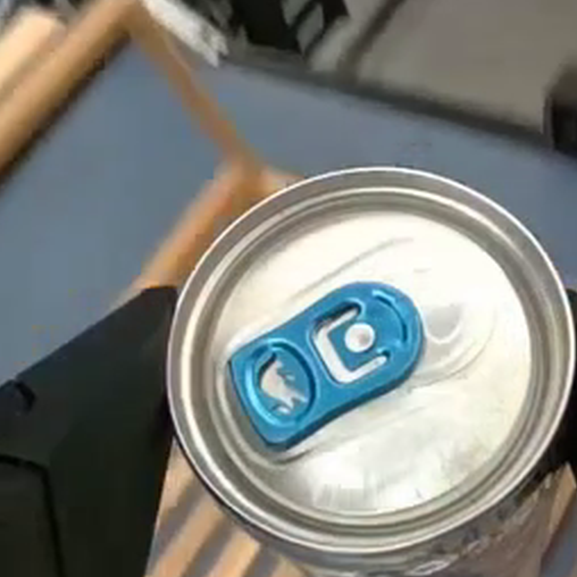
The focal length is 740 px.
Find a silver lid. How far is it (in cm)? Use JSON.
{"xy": [430, 450], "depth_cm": 10.0}
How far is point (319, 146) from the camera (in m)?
0.54
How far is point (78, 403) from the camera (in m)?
0.07
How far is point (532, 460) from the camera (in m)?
0.10
